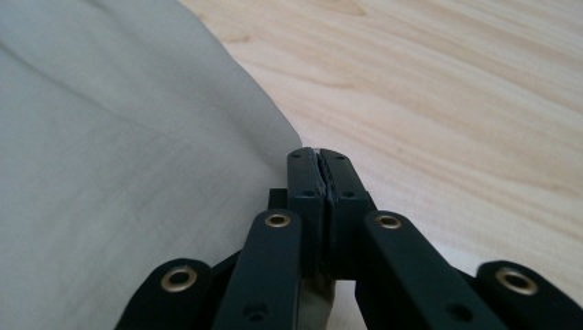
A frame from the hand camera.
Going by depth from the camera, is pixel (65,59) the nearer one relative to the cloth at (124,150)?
no

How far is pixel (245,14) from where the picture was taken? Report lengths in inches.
7.1 inches

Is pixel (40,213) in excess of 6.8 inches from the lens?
no

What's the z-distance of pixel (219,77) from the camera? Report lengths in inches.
5.0 inches

